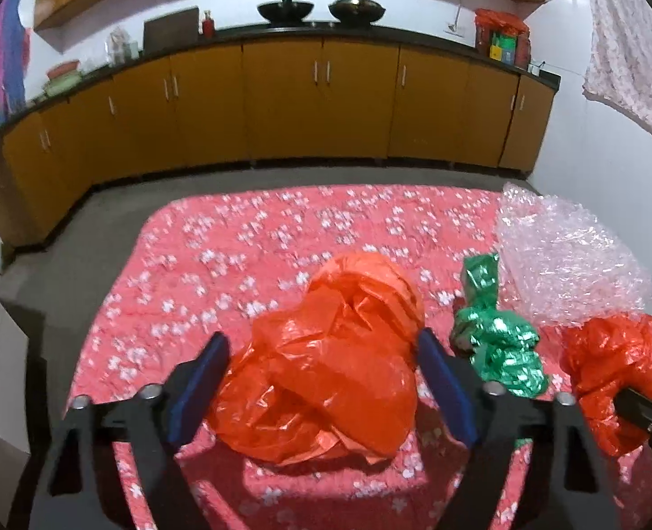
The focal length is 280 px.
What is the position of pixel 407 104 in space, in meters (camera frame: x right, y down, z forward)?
(0.427, -0.833, 1.221)

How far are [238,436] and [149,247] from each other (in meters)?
0.205

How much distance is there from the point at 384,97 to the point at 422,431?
1443mm

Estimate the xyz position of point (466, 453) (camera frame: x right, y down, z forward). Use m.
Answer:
(0.073, 0.098, 0.105)

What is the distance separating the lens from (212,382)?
8.6 centimetres

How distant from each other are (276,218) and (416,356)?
183 millimetres

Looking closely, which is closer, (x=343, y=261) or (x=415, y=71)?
(x=343, y=261)

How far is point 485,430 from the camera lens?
5.5 centimetres

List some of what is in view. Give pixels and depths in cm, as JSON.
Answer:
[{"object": "pink flowered bedspread", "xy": [235, 256], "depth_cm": 21.0}, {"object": "orange plastic bag", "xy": [329, 372], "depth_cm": 7.9}, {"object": "green foil wrapper", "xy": [495, 341], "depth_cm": 12.2}]

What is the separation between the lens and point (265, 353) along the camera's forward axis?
8.8 cm

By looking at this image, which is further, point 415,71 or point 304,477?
point 415,71

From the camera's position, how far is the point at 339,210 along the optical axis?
0.259 metres

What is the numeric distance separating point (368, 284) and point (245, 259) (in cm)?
12.8

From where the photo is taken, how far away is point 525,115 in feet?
3.950

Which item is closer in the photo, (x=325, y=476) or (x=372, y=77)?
(x=325, y=476)

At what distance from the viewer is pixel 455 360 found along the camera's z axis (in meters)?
0.085

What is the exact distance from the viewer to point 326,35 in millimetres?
947

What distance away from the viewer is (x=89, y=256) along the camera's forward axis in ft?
3.024
